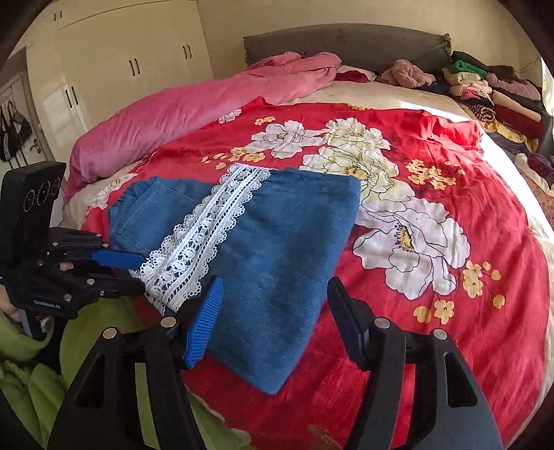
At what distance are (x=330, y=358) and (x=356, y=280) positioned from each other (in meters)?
0.071

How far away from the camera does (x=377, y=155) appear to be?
0.321m

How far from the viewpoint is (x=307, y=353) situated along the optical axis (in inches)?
5.44

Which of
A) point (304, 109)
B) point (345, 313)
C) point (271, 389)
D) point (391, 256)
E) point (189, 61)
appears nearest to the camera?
point (345, 313)

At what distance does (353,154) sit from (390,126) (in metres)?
0.189

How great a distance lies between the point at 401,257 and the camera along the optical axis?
175mm

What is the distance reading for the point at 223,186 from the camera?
0.252 meters

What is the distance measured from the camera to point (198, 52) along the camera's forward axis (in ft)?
6.549

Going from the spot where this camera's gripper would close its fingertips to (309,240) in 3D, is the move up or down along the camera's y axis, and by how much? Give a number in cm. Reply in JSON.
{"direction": "up", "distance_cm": 2.5}

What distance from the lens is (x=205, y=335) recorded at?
0.272 ft

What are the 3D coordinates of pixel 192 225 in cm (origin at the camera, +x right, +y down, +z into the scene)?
(-9.2, -0.3, 22.5)

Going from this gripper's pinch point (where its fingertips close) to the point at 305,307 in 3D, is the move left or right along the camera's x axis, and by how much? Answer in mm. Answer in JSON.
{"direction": "right", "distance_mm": 23}

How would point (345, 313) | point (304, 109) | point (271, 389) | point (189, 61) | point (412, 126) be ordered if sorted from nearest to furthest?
point (345, 313) → point (271, 389) → point (412, 126) → point (304, 109) → point (189, 61)

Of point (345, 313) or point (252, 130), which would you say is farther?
point (252, 130)

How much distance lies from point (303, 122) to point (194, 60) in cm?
276.5

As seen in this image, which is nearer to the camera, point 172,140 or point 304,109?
point 304,109

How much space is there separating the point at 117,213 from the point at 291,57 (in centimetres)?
147.0

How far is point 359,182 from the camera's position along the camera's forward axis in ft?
0.770

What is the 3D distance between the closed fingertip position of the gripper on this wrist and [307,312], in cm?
4.3

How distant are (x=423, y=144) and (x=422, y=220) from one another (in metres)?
0.257

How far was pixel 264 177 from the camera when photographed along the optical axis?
10.01 inches

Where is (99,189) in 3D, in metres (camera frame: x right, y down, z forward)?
(-0.535, -0.117, 0.474)

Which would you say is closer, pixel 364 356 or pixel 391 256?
pixel 364 356

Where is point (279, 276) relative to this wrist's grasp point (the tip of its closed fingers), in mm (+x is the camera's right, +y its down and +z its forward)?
(3, 3, 43)

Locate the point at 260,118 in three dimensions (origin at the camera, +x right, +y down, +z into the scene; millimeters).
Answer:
(-35, -260, 460)

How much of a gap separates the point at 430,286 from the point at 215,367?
0.204m

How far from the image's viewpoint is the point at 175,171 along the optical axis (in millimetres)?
413
